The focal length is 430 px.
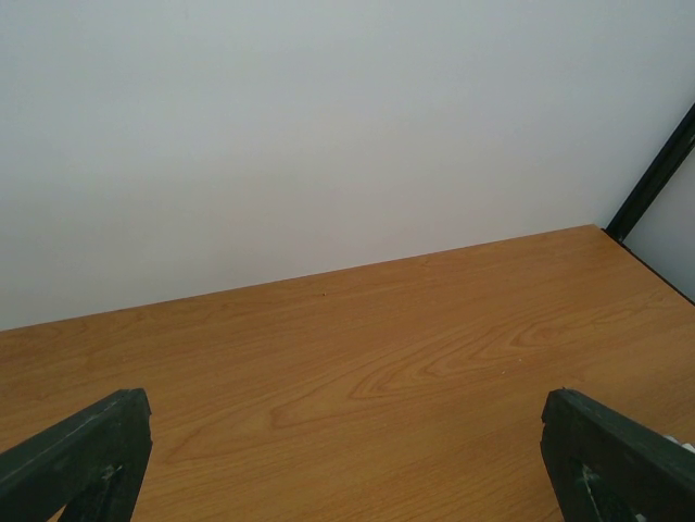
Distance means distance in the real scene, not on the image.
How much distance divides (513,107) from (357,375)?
1.272ft

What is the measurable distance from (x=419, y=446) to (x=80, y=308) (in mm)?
426

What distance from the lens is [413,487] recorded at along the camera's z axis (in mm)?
417

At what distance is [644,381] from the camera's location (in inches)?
21.65

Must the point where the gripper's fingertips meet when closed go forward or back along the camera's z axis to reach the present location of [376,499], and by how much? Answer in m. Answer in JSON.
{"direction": "forward", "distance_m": 0.309}

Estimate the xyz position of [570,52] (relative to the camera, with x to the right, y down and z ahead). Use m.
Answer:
(0.276, -0.255, 0.509)

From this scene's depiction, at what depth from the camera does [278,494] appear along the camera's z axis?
15.62 inches

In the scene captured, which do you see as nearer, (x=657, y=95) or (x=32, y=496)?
(x=32, y=496)

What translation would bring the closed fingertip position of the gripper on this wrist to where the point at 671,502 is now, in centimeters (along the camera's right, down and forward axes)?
(4.5, -0.1, -3.6)

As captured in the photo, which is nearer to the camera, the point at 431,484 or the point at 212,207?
the point at 431,484

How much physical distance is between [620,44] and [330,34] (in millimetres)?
390

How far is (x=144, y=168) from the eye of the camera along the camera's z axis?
0.418m

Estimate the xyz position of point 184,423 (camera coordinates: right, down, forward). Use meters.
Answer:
(-0.164, 0.165, 0.435)

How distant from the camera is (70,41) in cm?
32.7

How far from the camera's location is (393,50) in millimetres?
427

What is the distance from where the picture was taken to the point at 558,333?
0.593 m

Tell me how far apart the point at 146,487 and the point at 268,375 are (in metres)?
0.160

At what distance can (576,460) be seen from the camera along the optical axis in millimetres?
82

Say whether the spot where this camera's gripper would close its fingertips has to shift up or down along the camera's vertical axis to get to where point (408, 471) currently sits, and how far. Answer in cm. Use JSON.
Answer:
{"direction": "down", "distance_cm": 17.6}

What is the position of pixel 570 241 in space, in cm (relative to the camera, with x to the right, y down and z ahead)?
(40.8, -3.8, 75.7)

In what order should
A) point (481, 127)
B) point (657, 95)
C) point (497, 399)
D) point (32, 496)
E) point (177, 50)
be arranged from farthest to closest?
point (657, 95) → point (481, 127) → point (497, 399) → point (177, 50) → point (32, 496)

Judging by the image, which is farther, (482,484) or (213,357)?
(213,357)

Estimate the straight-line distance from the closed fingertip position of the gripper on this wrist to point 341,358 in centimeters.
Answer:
43.2

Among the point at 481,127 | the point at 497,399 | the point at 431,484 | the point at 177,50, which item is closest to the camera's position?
the point at 177,50

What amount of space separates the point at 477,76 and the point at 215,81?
0.292m

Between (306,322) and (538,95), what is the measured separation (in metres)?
0.415

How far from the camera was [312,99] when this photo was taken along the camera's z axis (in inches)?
17.02
